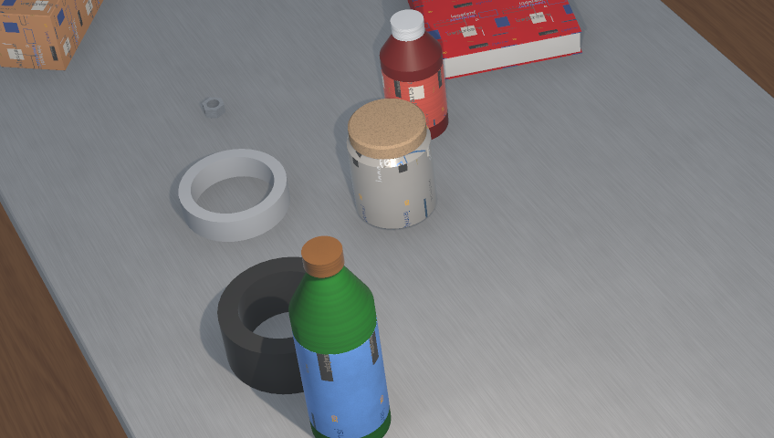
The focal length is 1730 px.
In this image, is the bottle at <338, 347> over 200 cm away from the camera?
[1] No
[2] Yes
1
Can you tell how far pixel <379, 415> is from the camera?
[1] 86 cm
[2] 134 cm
2
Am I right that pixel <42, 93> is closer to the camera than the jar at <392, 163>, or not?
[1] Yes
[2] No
2
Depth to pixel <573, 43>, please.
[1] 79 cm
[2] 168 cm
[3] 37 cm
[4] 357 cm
2
